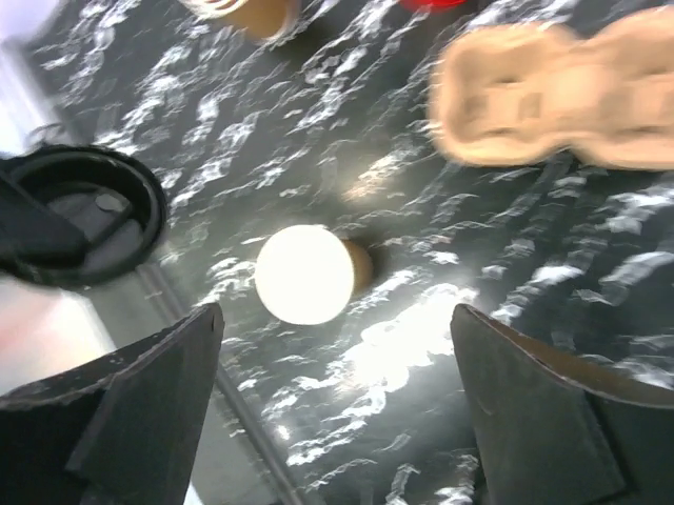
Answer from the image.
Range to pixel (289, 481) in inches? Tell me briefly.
Around 19.2 inches.
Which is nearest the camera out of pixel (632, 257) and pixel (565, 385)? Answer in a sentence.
It's pixel (565, 385).
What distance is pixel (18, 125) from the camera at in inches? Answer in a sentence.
It's roughly 25.2 inches from the lens.
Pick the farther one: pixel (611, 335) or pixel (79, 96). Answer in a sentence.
Pixel (79, 96) lies farther out.
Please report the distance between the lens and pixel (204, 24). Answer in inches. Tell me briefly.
About 20.2 inches from the camera.
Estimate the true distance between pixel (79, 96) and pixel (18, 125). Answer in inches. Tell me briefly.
Estimated: 5.4 inches.
